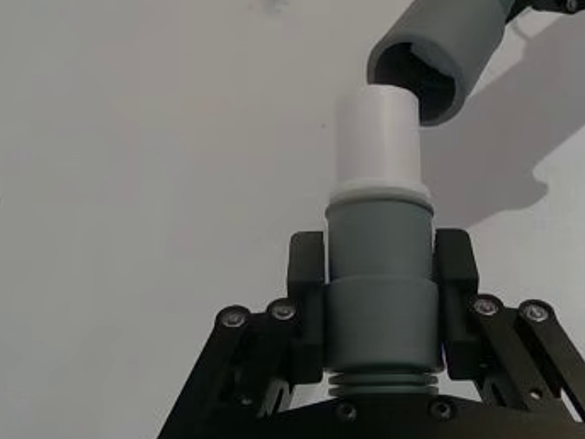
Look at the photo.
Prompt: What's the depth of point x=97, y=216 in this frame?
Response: about 13.7 in

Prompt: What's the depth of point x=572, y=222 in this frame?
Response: about 12.4 in

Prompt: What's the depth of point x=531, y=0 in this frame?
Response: about 7.8 in

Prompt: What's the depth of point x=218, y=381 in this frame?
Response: about 5.8 in

